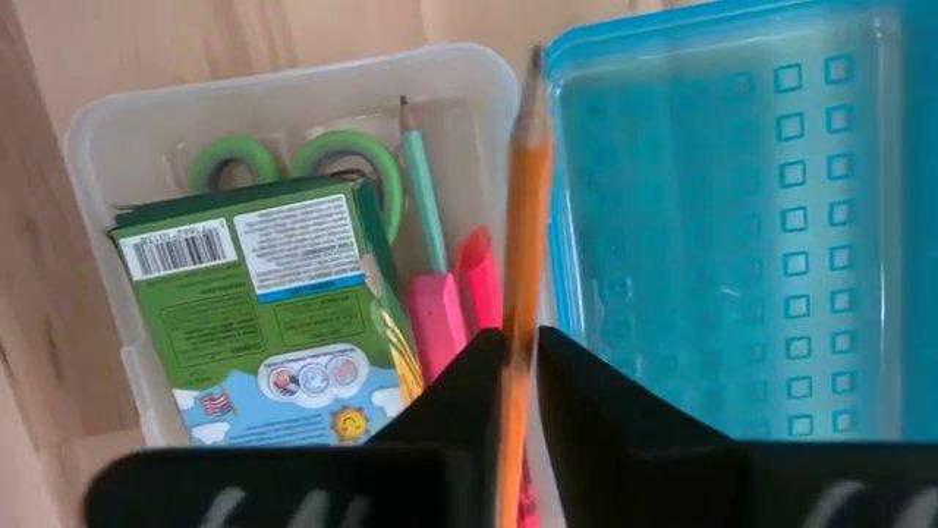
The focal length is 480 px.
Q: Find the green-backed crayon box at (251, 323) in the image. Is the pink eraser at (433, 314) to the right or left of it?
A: Right.
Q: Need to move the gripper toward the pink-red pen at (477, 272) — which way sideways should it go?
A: Left.
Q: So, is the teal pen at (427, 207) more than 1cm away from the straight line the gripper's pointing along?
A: Yes.
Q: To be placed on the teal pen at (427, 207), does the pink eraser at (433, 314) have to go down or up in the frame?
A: Up.
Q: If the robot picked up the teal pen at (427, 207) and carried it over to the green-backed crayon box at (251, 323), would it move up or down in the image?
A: Down.
